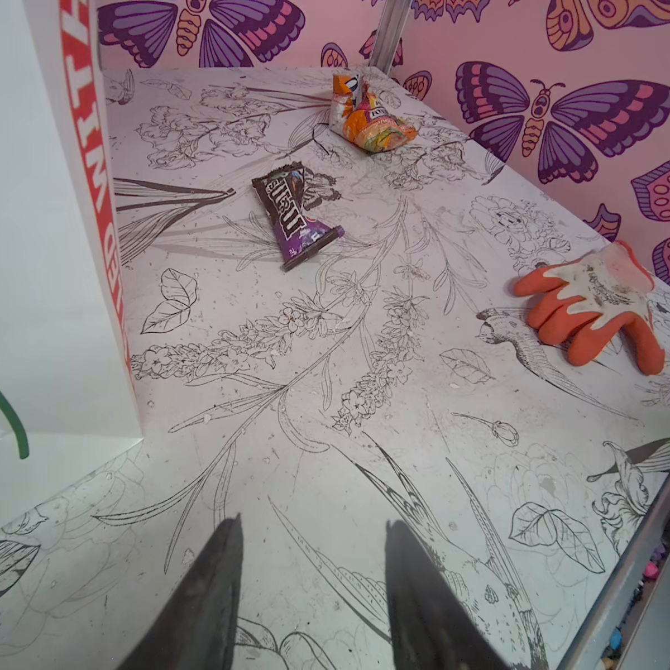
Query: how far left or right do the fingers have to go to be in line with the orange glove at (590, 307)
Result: 28 centimeters right
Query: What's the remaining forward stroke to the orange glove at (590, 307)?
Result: 29 centimeters
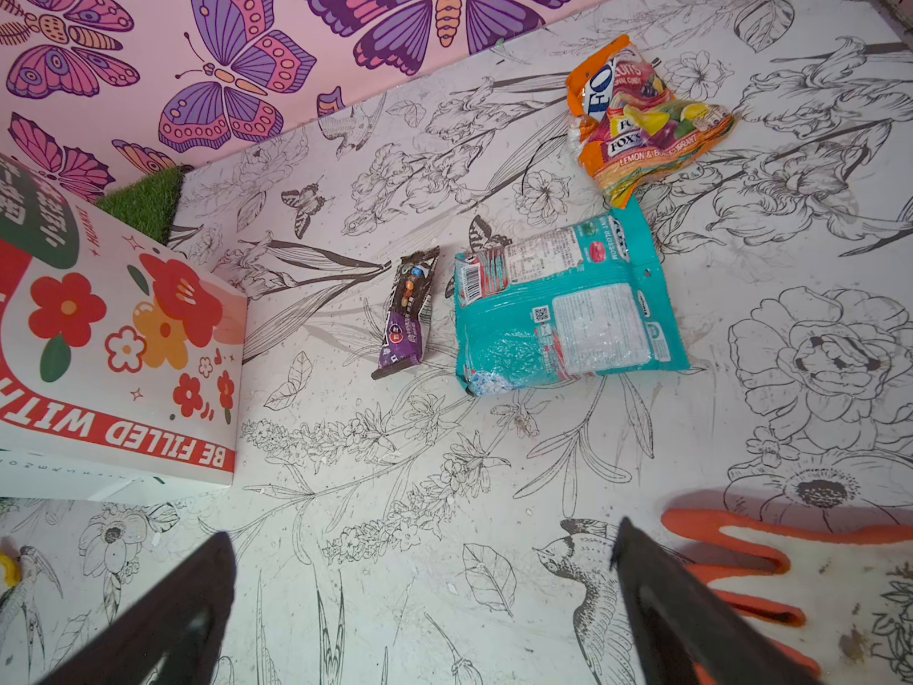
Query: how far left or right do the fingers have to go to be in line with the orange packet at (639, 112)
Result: 18 centimeters right
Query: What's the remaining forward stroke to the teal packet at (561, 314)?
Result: 21 centimeters
